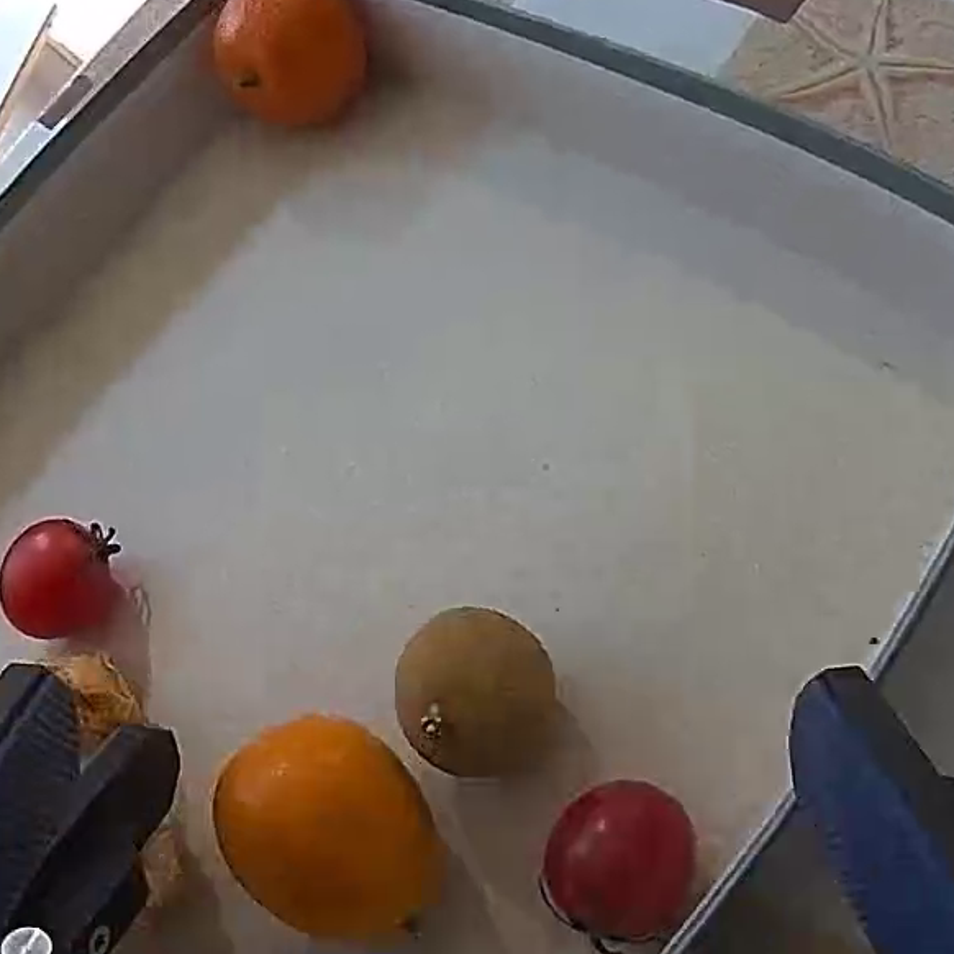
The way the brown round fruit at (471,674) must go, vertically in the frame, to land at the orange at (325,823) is down.
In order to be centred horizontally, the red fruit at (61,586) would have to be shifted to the right.
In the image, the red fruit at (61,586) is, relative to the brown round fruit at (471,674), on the left.
